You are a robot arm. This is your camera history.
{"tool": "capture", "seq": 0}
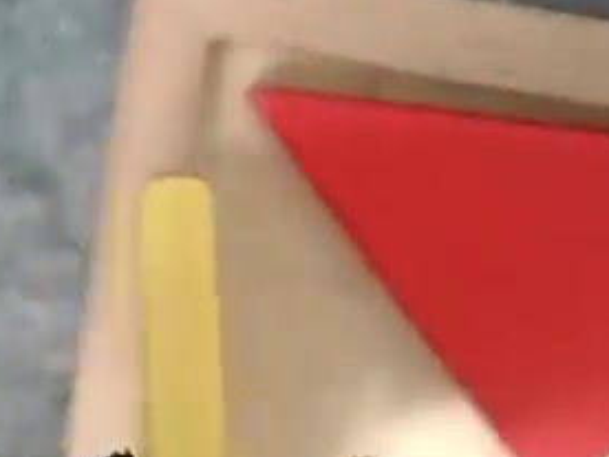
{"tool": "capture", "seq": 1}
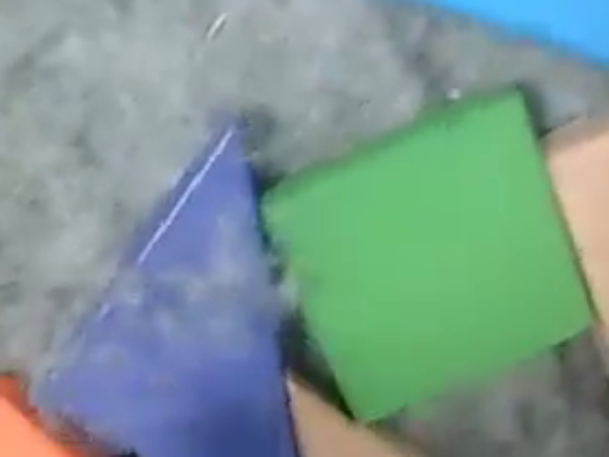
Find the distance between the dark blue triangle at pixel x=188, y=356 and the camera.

5.3 inches

